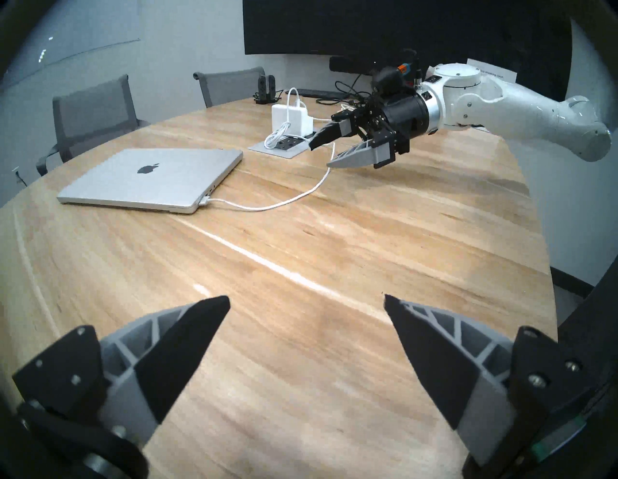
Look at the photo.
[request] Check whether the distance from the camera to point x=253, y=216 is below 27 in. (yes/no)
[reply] yes
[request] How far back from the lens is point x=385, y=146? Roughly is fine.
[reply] 12 in
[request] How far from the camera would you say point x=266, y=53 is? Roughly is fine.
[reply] 47 in
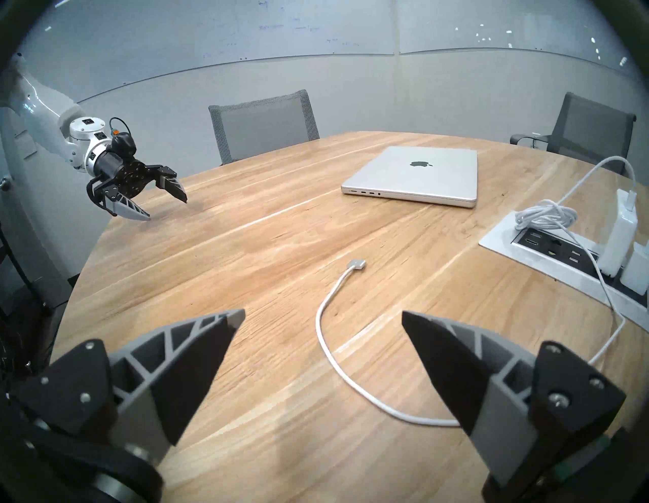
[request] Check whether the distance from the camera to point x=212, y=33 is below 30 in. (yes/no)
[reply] no
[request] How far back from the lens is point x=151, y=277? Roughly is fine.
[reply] 12 in
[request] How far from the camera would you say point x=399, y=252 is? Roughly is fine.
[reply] 11 in
